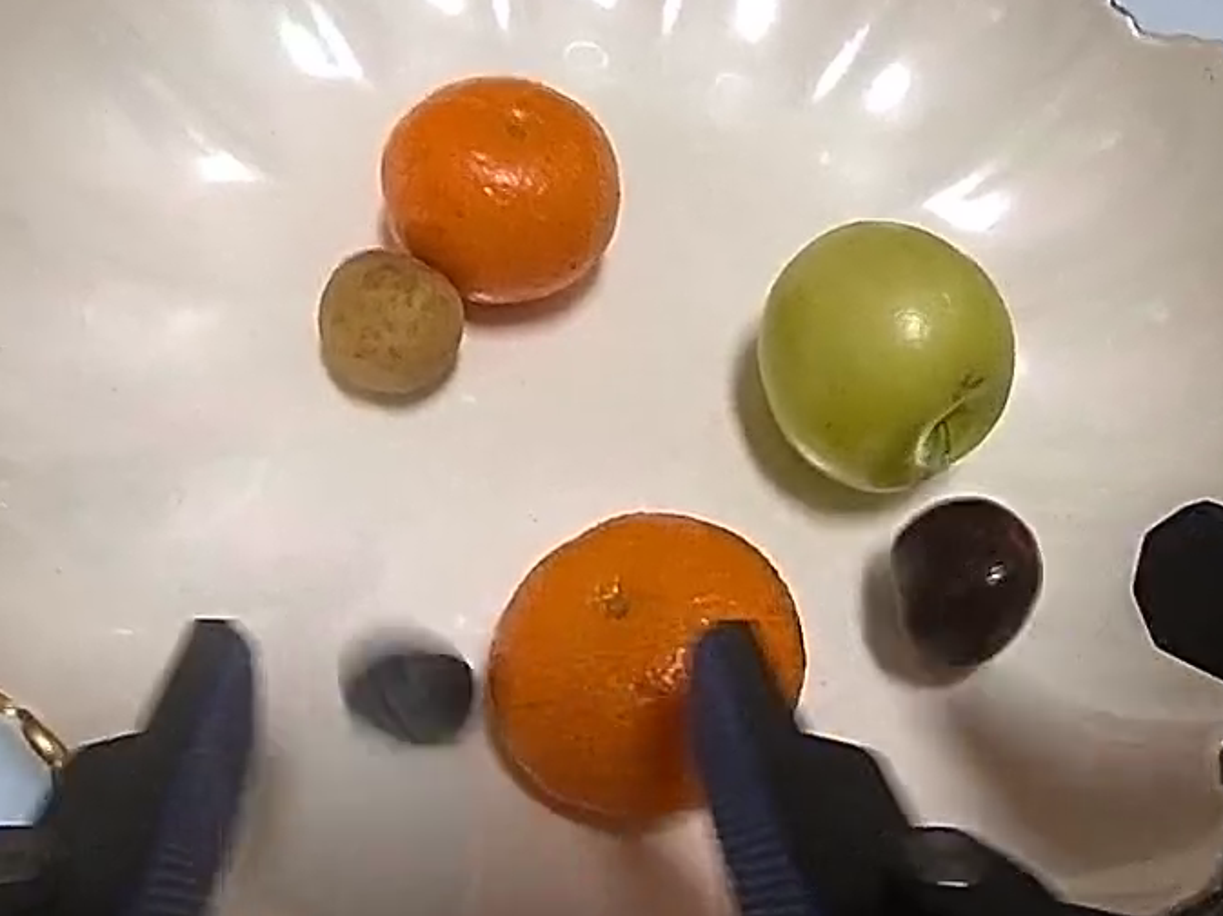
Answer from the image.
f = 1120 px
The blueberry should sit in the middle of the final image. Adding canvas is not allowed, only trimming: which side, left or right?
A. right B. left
A
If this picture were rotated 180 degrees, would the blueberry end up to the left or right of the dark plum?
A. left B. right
B
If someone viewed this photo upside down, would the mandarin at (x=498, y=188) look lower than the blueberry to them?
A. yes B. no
A
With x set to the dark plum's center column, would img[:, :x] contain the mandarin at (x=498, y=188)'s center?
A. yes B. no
A
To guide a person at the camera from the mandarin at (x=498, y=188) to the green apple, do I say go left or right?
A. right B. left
A
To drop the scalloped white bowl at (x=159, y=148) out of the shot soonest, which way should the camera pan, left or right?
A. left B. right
B
